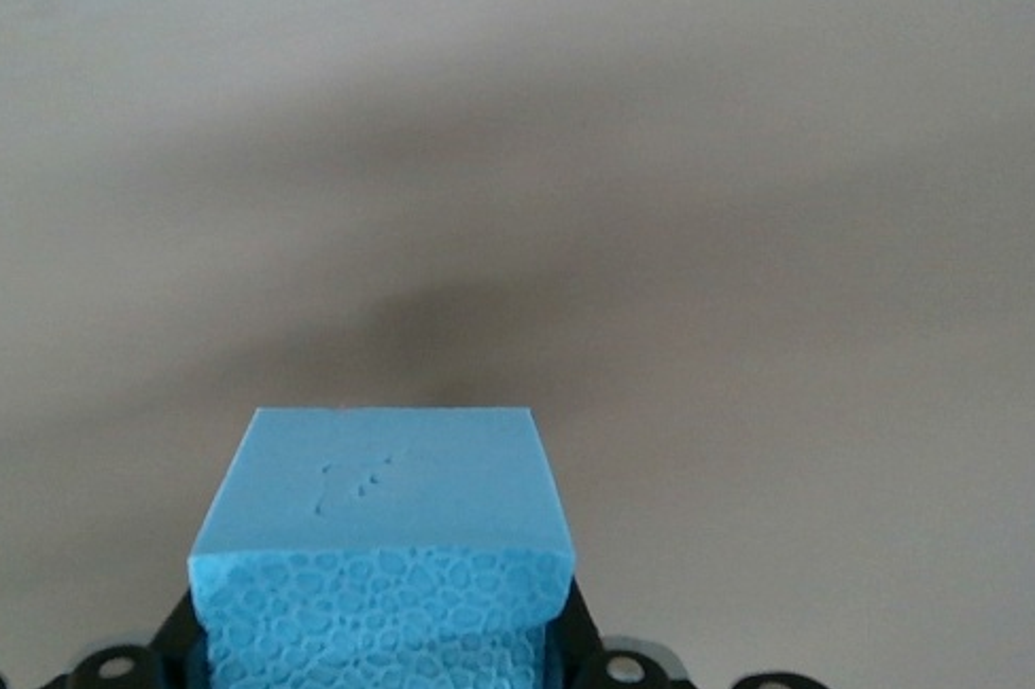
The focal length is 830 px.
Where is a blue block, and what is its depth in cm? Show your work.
Position in the image: (380, 560)
Opposite edges: (191, 593), (567, 593)
Size in the image = 567 - 191 = 376 px
Physical size ~ 6.0 cm
Distance = focal length * physical size / size in the image = 830 * 6.0 / 376 = 13.2 cm
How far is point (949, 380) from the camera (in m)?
0.34
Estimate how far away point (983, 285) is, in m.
0.32
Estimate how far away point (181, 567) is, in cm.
33.9
